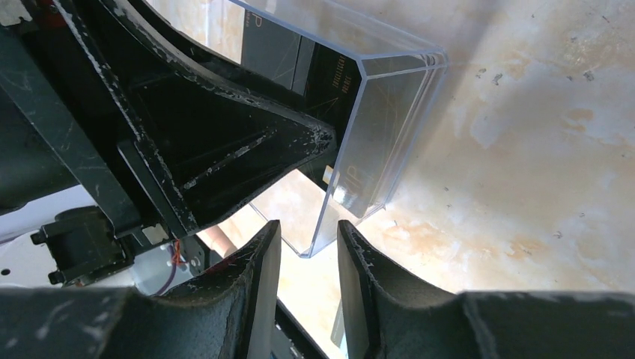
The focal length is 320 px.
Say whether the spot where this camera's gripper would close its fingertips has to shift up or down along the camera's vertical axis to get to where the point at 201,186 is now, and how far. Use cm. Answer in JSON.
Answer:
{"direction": "up", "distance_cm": 1.8}

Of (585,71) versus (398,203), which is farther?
(398,203)

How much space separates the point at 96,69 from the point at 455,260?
0.171 metres

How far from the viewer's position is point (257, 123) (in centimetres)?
13.9

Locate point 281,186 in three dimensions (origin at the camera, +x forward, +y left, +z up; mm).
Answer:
(257, 28, -4)

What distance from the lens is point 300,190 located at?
23.9cm

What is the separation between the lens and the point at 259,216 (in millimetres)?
298

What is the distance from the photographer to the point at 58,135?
0.314ft

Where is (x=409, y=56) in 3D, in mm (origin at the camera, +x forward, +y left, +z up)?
(131, -37, 51)

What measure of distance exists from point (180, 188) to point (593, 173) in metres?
0.153

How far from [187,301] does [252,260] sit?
1.30 inches

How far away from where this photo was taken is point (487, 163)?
14.0cm

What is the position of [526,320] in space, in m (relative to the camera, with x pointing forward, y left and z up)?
(0.031, -0.021, -0.014)

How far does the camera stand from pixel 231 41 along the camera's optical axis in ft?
0.788

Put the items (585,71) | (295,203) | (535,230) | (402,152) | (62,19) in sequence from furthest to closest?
(295,203), (402,152), (535,230), (585,71), (62,19)

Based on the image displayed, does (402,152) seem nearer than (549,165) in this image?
No

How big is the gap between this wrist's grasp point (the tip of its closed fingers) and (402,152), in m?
0.062

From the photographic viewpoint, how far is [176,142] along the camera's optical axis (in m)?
0.127

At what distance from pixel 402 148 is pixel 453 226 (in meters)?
0.047

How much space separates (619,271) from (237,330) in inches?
5.47

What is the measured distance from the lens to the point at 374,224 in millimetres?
199

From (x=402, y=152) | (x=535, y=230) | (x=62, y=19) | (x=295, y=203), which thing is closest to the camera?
(x=62, y=19)

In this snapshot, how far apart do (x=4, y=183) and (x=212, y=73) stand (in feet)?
0.256

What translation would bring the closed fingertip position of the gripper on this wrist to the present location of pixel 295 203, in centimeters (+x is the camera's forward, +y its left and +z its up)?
(10.1, 1.3, 0.3)

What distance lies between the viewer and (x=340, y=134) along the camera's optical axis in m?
0.163

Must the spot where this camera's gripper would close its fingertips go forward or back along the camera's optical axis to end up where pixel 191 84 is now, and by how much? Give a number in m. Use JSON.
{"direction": "back", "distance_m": 0.031}
